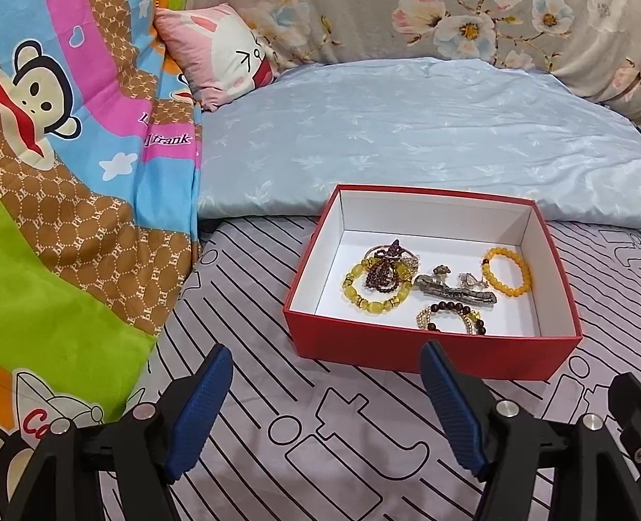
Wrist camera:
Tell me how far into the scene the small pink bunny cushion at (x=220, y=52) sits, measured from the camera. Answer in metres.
0.707m, roughly.
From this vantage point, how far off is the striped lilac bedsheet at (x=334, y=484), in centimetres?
Somewhere near 18.7cm.
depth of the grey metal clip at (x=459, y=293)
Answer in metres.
It's roughly 0.291m from the lens.
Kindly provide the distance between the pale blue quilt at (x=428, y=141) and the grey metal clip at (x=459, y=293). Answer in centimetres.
They're about 30.0cm apart.
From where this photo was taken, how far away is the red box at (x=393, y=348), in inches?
Its depth is about 8.7in.
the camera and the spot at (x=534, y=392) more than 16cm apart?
yes
